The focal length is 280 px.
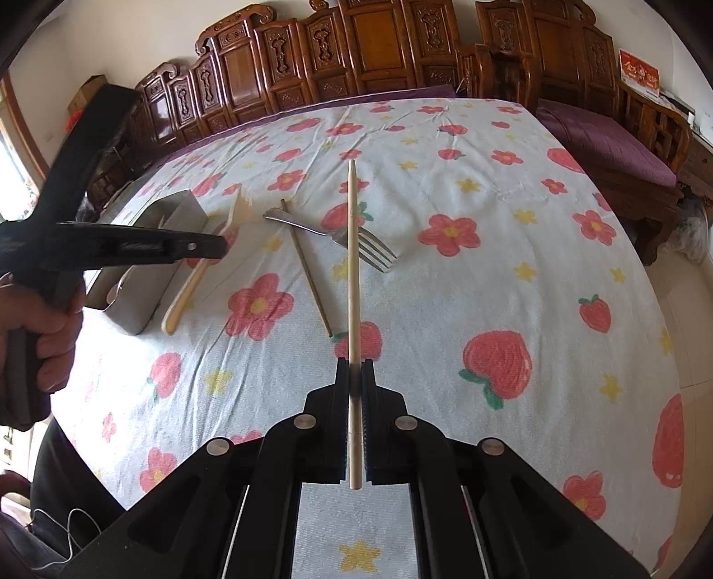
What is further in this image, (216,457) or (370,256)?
(370,256)

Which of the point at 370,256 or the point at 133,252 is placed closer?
the point at 133,252

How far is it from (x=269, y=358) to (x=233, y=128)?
1.45m

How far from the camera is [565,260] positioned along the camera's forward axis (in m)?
0.19

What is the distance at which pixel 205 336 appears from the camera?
0.739 ft

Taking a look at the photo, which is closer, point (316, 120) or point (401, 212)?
point (401, 212)

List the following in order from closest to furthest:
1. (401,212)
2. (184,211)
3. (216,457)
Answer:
(216,457)
(401,212)
(184,211)

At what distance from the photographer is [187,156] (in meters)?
0.68

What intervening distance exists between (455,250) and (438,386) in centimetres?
11.7

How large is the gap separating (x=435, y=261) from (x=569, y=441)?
172mm

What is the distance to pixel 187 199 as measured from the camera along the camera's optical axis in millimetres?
308

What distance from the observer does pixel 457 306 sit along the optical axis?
192 millimetres

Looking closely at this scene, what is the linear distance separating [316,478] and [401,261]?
0.19 m

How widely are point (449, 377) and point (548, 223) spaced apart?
189mm

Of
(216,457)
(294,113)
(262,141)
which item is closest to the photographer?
(216,457)

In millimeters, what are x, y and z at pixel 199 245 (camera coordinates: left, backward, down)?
(114, -178, -33)

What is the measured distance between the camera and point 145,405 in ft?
0.62

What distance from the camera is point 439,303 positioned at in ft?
0.65

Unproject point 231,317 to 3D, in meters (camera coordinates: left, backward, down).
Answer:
(0.112, -0.231, 0.025)

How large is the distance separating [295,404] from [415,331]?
0.316 ft

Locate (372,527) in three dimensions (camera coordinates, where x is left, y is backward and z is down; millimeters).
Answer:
(-9, -115, 135)

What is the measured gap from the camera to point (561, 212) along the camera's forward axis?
22.9 cm

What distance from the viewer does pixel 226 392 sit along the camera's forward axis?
187 mm
